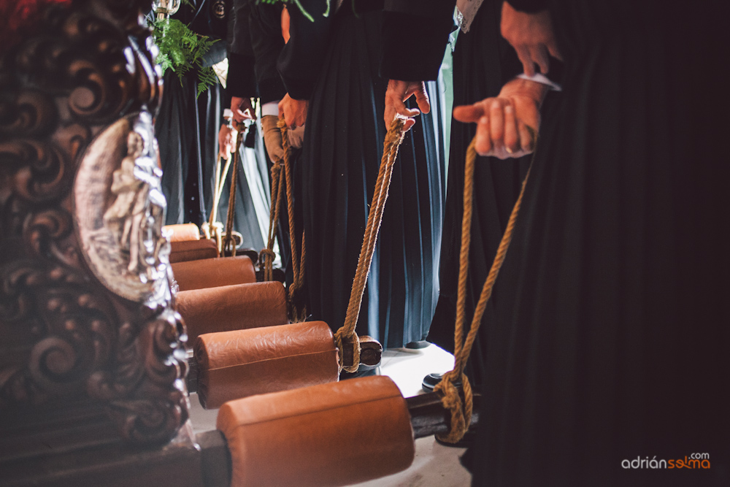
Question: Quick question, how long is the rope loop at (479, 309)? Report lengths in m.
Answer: 0.56 meters

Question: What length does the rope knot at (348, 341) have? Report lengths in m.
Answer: 0.10 meters

